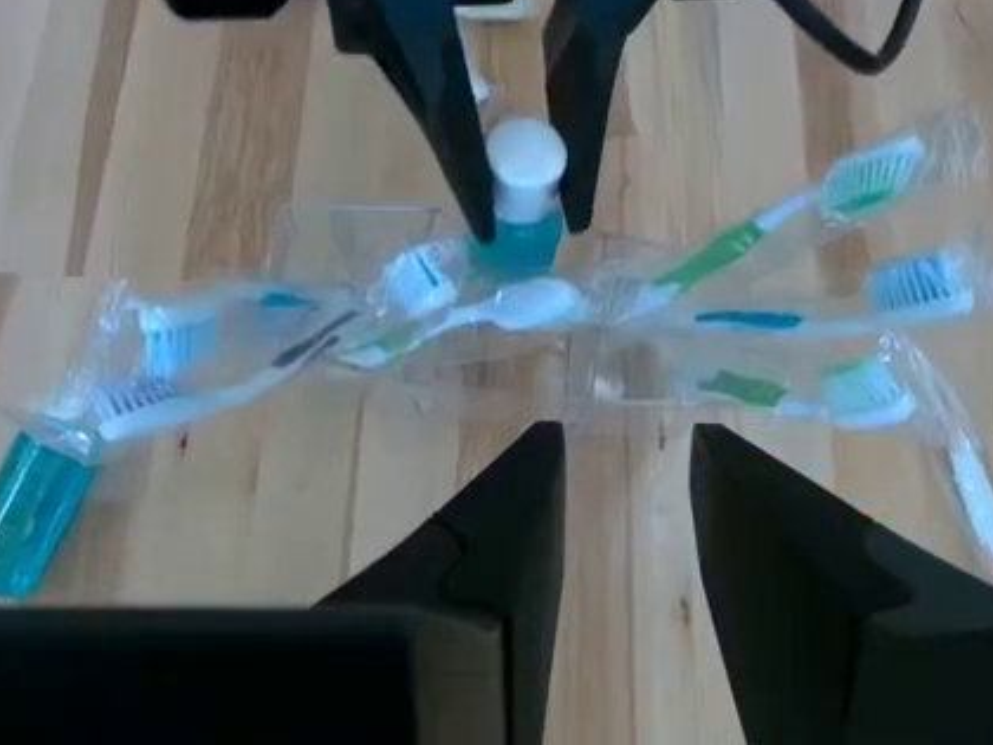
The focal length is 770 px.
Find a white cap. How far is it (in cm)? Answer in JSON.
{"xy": [526, 150], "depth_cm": 20.0}
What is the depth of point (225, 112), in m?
0.379
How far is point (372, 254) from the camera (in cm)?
36.7
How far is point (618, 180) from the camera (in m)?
0.389
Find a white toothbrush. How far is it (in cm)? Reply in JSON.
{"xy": [537, 303], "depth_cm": 19.8}
